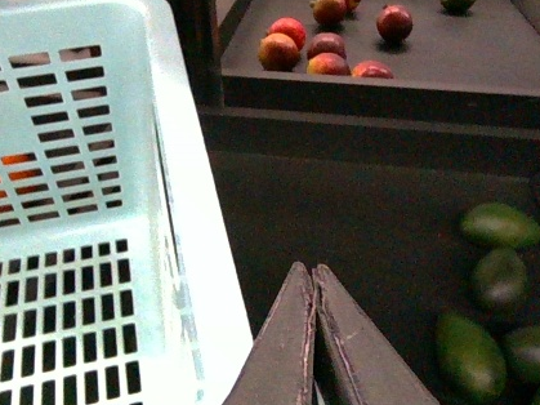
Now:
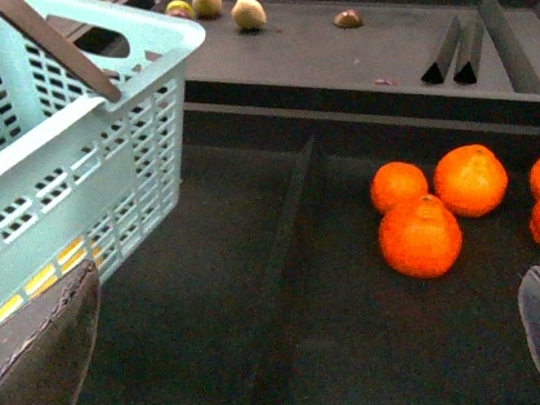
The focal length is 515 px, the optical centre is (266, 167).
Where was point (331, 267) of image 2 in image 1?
hidden
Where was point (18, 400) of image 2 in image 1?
on the gripper
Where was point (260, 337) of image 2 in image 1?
out of view
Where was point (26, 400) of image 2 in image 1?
on the gripper
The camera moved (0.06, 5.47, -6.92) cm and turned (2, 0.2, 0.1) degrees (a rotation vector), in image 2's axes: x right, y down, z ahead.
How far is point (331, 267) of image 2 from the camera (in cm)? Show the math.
Match in image 1: hidden, so can't triangulate
Depth by eye ≈ 63.4 cm
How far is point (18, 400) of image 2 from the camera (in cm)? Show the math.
Match in image 1: it moves with the camera, so can't triangulate
Depth by eye ≈ 7.3 cm
